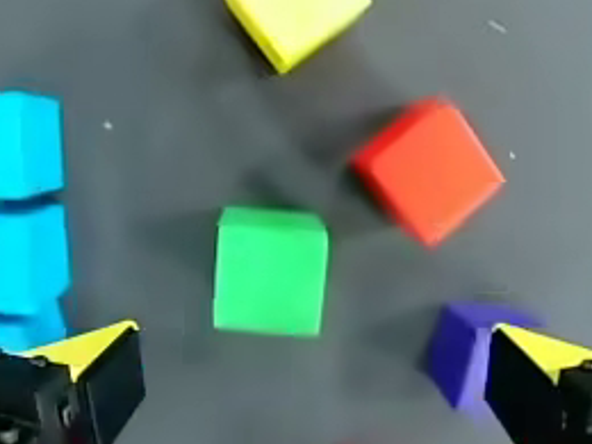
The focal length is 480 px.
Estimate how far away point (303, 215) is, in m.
0.153
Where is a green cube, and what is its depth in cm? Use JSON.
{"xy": [269, 249], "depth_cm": 12.4}
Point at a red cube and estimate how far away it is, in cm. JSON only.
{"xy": [431, 169], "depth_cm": 13.0}
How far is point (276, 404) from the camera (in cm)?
15.9
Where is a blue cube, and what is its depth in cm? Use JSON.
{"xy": [1, 135], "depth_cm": 11.6}
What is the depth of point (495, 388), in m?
0.096
